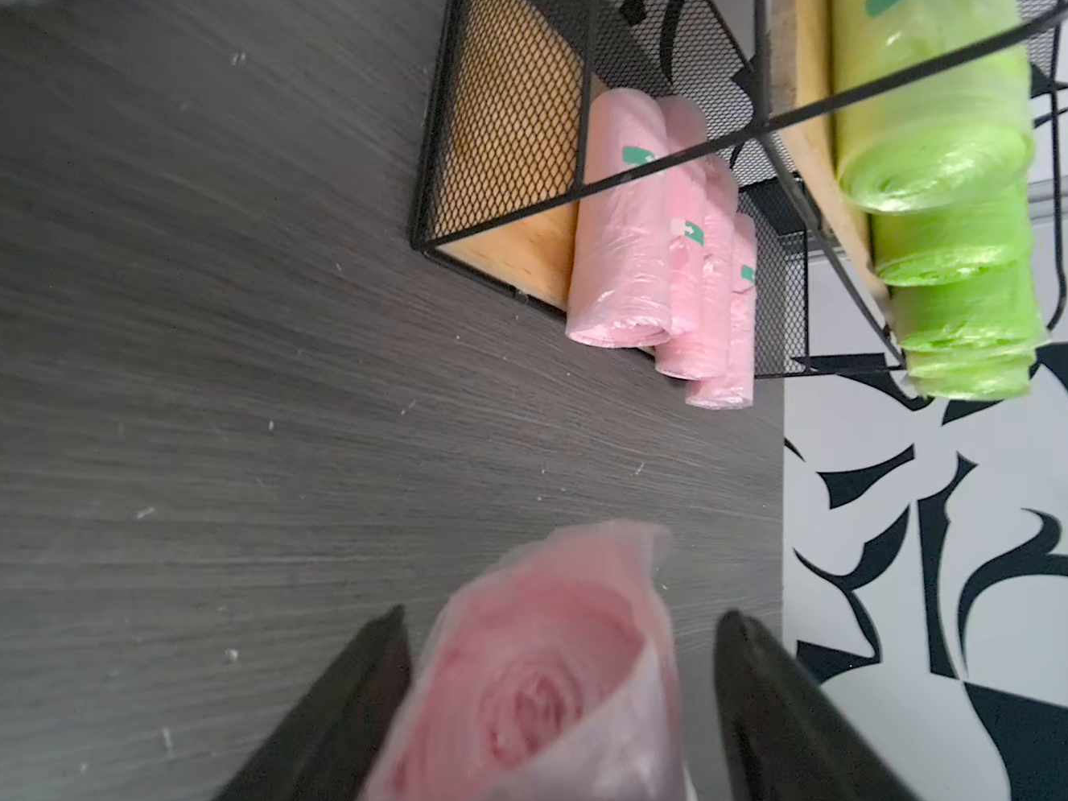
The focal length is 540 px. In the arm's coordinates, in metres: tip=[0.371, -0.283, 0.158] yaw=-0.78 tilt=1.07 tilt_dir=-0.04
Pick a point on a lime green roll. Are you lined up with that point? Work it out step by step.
Lime green roll: pixel (975, 312)
Where the gripper would land if lowered vertically: (551, 652)
Offset right in the picture ≈ 0.215 m
Offset up in the picture ≈ 0.085 m
Picture right, in the arm's axes = (cos(yaw), sin(yaw)) = (cos(-0.78), sin(-0.78)) = (0.711, -0.703)
Picture up, in the arm's axes = (-sin(yaw), cos(yaw)) = (0.703, 0.711)
Move = offset right × picture right + offset up × picture up = 0.215 × (0.711, -0.703) + 0.085 × (0.703, 0.711) = (0.213, -0.091) m
New position = tip + move = (0.371, -0.283) + (0.213, -0.091) = (0.584, -0.374) m
Length of the move = √(0.213² + (-0.091)²) = 0.232 m
Lined up (within 0.02 m)? 0.232 ≥ 0.02, so no
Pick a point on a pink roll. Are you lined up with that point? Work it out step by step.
Pink roll: pixel (620, 289)
Where the gripper would land if lowered vertically: (551, 652)
Offset right in the picture ≈ 0.162 m
Offset up in the picture ≈ 0.108 m
Picture right, in the arm's axes = (cos(yaw), sin(yaw)) = (cos(-0.78), sin(-0.78)) = (0.711, -0.703)
Picture up, in the arm's axes = (-sin(yaw), cos(yaw)) = (0.703, 0.711)
Move = offset right × picture right + offset up × picture up = 0.162 × (0.711, -0.703) + 0.108 × (0.703, 0.711) = (0.191, -0.037) m
New position = tip + move = (0.371, -0.283) + (0.191, -0.037) = (0.562, -0.320) m
Length of the move = √(0.191² + (-0.037)²) = 0.195 m
Lined up (within 0.02 m)? 0.195 ≥ 0.02, so no
